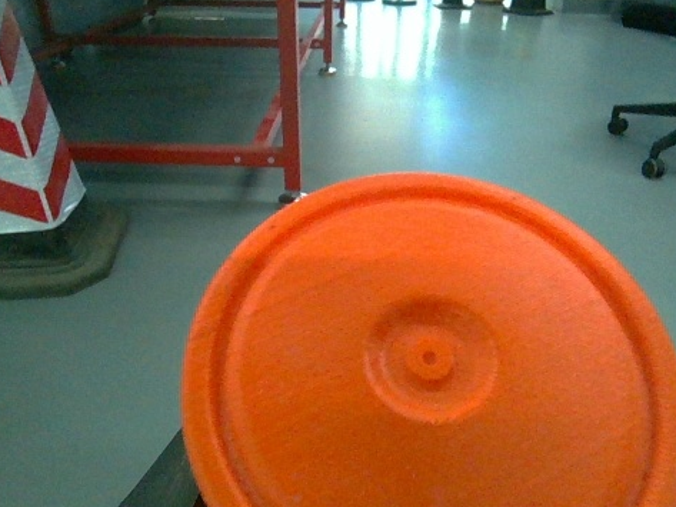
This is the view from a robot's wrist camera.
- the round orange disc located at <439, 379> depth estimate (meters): 0.06
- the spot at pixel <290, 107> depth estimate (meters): 1.32
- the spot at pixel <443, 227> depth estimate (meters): 0.06
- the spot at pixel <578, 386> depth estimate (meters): 0.06
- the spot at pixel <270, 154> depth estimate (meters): 1.39
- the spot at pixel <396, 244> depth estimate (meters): 0.06
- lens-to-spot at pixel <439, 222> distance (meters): 0.06
